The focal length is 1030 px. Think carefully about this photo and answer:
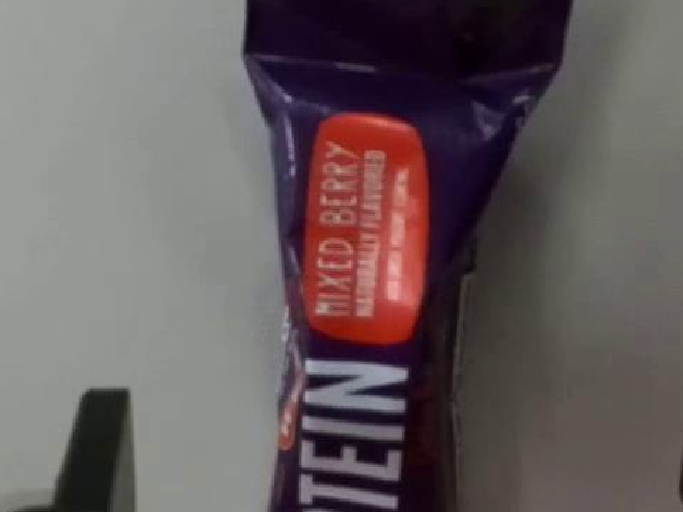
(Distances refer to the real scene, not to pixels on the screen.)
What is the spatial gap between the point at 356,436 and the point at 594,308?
52mm

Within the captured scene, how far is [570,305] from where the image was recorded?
193 mm

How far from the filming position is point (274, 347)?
191mm

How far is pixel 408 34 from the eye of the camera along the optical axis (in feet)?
0.52

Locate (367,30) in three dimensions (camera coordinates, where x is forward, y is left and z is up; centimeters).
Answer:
(15.9, -0.4, 3.4)

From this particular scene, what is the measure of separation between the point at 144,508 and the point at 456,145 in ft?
0.31

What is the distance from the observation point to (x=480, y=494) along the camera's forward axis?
0.662ft

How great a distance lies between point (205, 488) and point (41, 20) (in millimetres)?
93

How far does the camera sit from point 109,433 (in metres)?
0.14

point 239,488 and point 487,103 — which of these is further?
point 239,488

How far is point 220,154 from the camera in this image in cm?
18.1

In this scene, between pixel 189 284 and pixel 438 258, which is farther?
pixel 189 284

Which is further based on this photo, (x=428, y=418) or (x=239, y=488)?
(x=239, y=488)

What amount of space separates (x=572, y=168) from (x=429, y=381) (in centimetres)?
4.6

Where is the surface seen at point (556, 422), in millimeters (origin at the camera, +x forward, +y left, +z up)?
(199, -40, -31)

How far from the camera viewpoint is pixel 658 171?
0.613 feet

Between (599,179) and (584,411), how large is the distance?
0.04 meters

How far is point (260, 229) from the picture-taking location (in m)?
0.18

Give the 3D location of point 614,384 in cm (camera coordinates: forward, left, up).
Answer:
(19.7, -5.0, -2.4)

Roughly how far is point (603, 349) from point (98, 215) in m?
0.10

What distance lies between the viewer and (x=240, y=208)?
184mm
